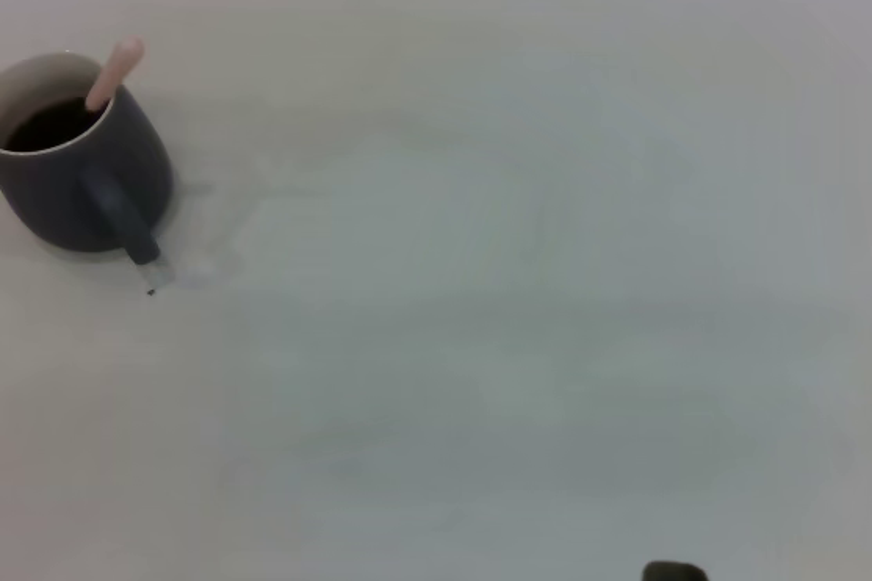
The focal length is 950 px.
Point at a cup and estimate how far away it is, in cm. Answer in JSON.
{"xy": [91, 191], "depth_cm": 50.3}
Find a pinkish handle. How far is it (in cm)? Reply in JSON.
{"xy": [113, 77], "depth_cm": 50.4}
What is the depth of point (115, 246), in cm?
54.9
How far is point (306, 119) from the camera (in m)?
0.60
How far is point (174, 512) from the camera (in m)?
0.48
